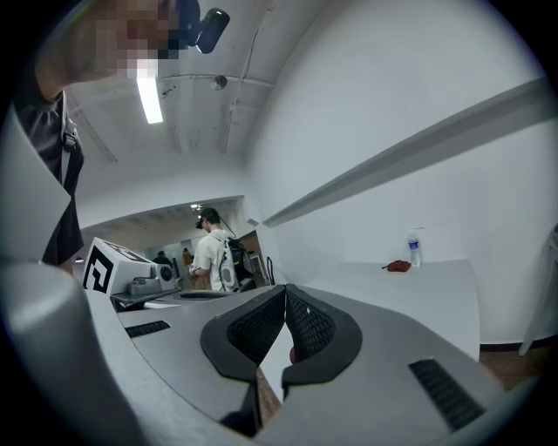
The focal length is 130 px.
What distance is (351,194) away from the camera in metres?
0.892

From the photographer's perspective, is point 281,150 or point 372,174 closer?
point 372,174

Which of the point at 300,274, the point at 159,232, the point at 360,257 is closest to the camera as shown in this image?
the point at 360,257

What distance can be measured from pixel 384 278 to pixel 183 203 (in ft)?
7.892

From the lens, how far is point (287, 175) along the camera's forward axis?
1275 millimetres

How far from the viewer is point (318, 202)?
3.870 feet

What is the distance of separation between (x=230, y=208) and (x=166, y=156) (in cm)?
198.6

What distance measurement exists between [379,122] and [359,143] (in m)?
0.158

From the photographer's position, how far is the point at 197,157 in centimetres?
183.4

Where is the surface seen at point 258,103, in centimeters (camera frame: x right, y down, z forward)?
(-29.4, -147.3, 131.2)

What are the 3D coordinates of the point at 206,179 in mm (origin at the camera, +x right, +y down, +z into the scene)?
(-1208, -665, 1879)

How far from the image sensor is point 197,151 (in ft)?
6.027

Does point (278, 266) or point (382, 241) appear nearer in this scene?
point (382, 241)

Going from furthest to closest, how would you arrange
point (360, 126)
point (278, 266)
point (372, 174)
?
point (278, 266), point (372, 174), point (360, 126)

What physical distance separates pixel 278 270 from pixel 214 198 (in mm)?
1604

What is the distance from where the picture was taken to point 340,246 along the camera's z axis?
108.4 cm

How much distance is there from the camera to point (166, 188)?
158.3 centimetres

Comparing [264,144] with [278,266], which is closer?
[264,144]

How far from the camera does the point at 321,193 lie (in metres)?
1.120

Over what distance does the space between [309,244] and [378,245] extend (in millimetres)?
746

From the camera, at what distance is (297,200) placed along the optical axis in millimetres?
1227

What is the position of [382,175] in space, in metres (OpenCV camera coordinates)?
(0.610, -0.275, 0.665)

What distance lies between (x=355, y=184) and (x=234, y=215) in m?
3.057
